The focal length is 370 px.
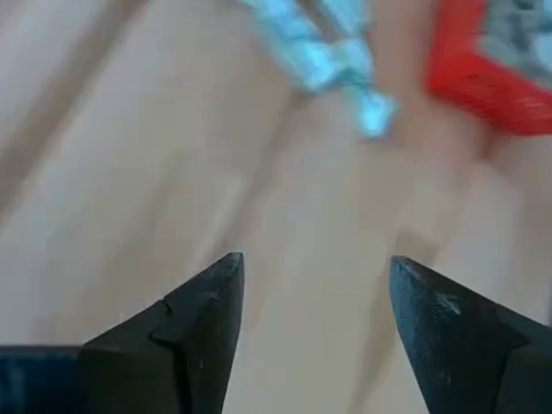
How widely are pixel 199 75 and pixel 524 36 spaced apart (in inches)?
7.63

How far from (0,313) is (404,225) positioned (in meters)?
0.210

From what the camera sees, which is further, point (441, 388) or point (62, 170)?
point (62, 170)

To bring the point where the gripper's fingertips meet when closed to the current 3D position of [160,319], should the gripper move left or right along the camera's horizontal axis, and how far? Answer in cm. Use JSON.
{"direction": "left", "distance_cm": 3.4}

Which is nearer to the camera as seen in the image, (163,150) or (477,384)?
(477,384)

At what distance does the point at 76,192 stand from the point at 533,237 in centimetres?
28.9

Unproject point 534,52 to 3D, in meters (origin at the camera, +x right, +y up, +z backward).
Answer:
(0.149, 0.090, -0.210)

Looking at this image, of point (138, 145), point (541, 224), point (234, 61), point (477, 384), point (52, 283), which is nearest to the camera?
point (477, 384)

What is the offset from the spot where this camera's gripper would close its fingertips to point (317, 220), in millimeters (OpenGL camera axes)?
(10, 13, -101)

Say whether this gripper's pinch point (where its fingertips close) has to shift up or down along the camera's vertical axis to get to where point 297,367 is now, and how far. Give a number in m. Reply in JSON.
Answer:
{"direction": "down", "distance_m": 0.064}

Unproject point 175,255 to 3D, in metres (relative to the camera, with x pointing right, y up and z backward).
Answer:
(-0.049, -0.024, -0.185)

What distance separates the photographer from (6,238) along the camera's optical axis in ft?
0.540

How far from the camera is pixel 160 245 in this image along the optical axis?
18.3 centimetres

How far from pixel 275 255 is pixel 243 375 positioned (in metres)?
0.062

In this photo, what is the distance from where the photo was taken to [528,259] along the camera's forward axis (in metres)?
0.253

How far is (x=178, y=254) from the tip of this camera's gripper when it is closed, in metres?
0.098

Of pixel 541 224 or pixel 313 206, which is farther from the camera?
pixel 541 224

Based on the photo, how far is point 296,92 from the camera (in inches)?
8.61

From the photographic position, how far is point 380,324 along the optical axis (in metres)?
0.212

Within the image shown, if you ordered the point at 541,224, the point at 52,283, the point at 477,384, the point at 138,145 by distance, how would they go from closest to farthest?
the point at 477,384 → the point at 52,283 → the point at 138,145 → the point at 541,224

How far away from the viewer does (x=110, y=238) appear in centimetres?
17.7

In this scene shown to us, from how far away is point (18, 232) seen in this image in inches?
6.56

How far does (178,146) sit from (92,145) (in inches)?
1.58

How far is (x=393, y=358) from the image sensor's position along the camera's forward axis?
0.211m

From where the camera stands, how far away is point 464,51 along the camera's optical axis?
0.613 ft

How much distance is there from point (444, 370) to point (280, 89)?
0.578 feet

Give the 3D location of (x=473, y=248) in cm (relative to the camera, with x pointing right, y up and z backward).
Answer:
(13.0, -2.8, -24.0)
